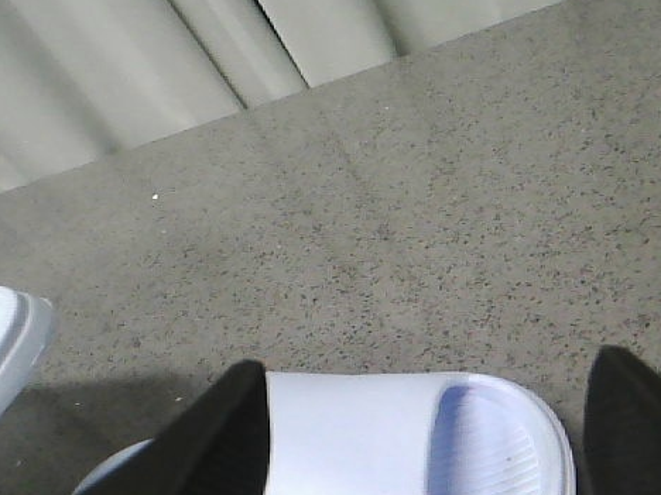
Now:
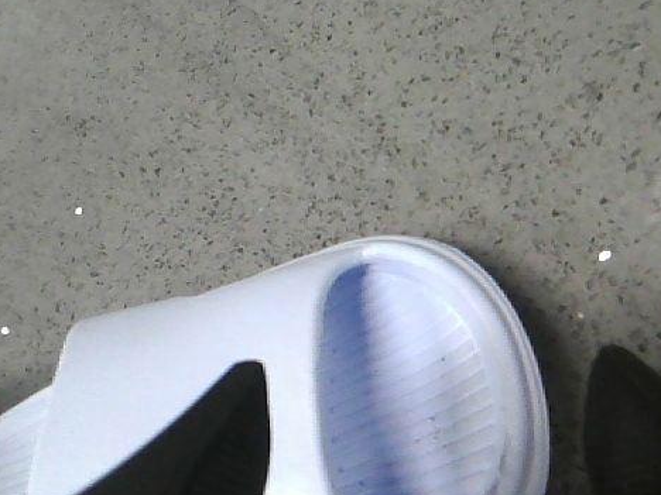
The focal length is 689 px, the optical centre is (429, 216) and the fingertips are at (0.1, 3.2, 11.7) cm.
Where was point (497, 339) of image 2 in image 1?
[551, 447]
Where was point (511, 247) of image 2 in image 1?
[567, 407]
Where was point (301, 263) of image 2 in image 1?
[425, 374]
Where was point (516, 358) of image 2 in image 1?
[561, 461]
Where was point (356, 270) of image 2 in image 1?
[459, 389]
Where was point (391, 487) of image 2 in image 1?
out of view
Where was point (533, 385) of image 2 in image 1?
[568, 479]
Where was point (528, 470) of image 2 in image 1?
out of view
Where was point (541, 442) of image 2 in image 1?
out of view
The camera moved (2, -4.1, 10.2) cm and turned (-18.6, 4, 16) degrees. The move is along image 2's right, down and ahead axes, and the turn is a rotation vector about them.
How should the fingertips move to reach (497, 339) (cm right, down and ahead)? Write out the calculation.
Same point in image 1: (551, 447)
Lens distortion: small
With the camera's turn undone = (551, 447) rotated by (18.6, -4, -16) degrees = (523, 184)
Shift in y = 184 - 339 = -155 px
Pixels from centre = 184 - 216 = -32 px
Depth = (focal length * move down - pixels from centre * move ahead) / shift = (689 * (-4.1) - (-32) * 10.2) / (-155) = (-2824.9 - (-326.4)) / (-155) = -2498.5 / (-155) = 16.1 cm
Right of the camera = (x - centre x) * depth / focal length = (497 - 429) * 16.1 / 689 = 1.6 cm
Down from the camera = (y - centre y) * depth / focal length = (339 - 216) * 16.1 / 689 = 2.9 cm
From the fingertips = (right, down, depth) - fingertips = (1.6, 2.9, 16.1) - (0.1, 3.2, 11.7) = (1.5, -0.3, 4.4) cm
Between the fingers? no
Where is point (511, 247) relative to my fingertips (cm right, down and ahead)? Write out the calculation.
Same point in image 1: (567, 407)
Lens distortion: small
With the camera's turn undone = (567, 407) rotated by (18.6, -4, -16) degrees = (530, 144)
Shift in y = 144 - 247 = -103 px
Pixels from centre = 144 - 216 = -72 px
Depth = (focal length * move down - pixels from centre * move ahead) / shift = (689 * (-4.1) - (-72) * 10.2) / (-103) = (-2824.9 - (-734.4)) / (-103) = -2090.5 / (-103) = 20.3 cm
Right of the camera = (x - centre x) * depth / focal length = (511 - 429) * 20.3 / 689 = 2.4 cm
Down from the camera = (y - centre y) * depth / focal length = (247 - 216) * 20.3 / 689 = 0.9 cm
From the fingertips = (right, down, depth) - fingertips = (2.4, 0.9, 20.3) - (0.1, 3.2, 11.7) = (2.3, -2.3, 8.6) cm
Between the fingers? no
